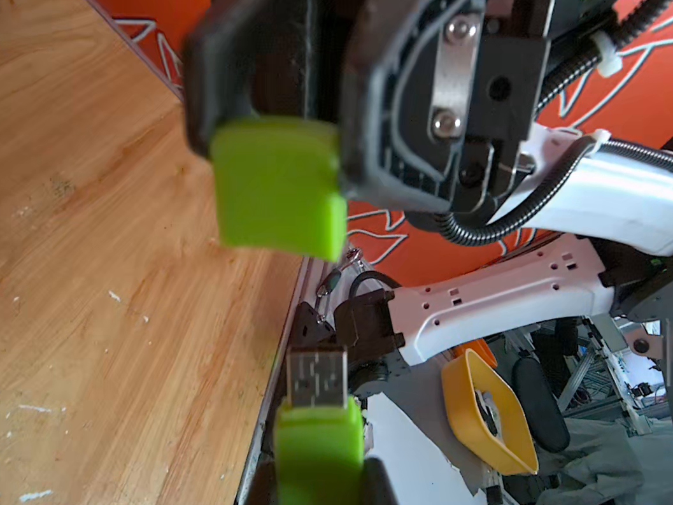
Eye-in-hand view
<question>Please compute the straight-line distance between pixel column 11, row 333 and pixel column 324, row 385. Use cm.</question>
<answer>31.2cm</answer>
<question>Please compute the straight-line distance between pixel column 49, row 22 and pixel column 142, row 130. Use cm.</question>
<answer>13.8cm</answer>
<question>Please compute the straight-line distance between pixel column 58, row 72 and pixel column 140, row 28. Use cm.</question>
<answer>22.3cm</answer>
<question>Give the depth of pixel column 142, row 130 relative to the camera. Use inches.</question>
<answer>19.4in</answer>
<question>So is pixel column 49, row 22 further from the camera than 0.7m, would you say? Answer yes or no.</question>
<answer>no</answer>
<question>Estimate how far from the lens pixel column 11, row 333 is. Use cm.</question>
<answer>29.8cm</answer>
